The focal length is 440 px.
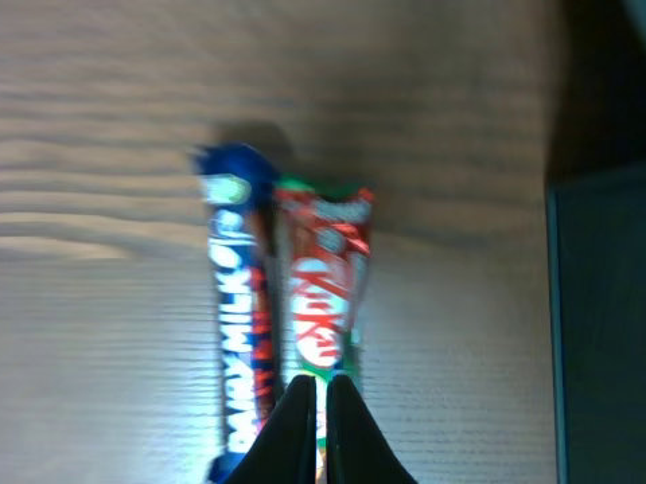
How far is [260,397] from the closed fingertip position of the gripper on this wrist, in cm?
8.0

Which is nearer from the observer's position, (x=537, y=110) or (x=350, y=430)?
(x=350, y=430)

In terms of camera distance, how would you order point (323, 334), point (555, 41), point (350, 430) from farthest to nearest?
point (555, 41)
point (323, 334)
point (350, 430)

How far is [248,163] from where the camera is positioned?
0.551 feet

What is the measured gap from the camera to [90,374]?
19.7 cm

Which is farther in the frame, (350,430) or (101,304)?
(101,304)

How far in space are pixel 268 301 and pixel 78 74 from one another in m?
0.13

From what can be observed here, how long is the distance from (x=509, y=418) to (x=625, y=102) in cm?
14.5

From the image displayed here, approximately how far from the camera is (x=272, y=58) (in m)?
0.19

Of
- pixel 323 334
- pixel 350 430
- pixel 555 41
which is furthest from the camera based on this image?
pixel 555 41

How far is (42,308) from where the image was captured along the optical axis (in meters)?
0.20

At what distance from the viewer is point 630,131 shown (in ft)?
0.61

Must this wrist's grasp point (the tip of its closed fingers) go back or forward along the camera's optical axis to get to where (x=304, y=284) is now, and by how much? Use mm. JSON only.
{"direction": "forward", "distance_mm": 67}

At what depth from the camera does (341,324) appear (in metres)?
0.16

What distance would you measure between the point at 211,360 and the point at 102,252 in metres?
0.07

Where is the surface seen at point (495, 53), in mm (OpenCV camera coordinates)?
(74, -81, 187)

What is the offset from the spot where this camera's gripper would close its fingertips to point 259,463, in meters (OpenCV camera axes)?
(-0.007, -0.004, -0.037)

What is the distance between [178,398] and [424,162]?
15.2 centimetres

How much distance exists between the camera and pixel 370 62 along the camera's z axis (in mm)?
188

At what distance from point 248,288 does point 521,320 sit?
119 millimetres

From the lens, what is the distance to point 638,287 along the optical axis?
137 millimetres

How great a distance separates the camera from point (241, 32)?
190 millimetres

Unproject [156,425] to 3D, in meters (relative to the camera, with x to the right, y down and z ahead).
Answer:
(-0.076, 0.084, 0.197)

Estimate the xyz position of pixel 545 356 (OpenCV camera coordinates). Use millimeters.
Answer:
(97, 50, 191)

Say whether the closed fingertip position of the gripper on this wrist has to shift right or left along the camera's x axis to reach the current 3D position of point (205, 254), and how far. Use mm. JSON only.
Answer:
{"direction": "left", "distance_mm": 50}

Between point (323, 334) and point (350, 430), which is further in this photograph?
point (323, 334)

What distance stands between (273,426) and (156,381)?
148 millimetres
